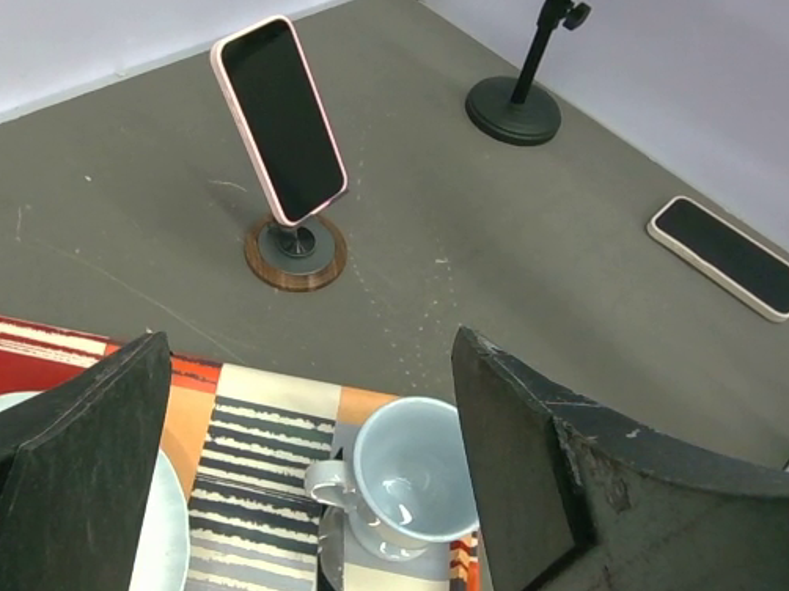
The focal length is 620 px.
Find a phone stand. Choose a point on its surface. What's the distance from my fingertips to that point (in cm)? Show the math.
Where the fingertips would meet: at (309, 347), depth ≈ 14.9 cm
Phone stand: at (302, 258), depth ≈ 55.2 cm
Forward = object depth - fingertip depth = 55.2 - 14.9 = 40.3 cm
Right of the fingertips ≈ -0.3 cm
Down from the fingertips ≈ -2.8 cm
Straight-line distance = √(forward² + right² + down²) = √(40.3² + (-0.3)² + (-2.8)²) = 40.4 cm
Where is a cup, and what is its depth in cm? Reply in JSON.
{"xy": [403, 483], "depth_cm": 42.2}
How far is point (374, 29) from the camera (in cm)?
81.4
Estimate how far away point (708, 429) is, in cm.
50.2
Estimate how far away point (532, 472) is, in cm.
9.4
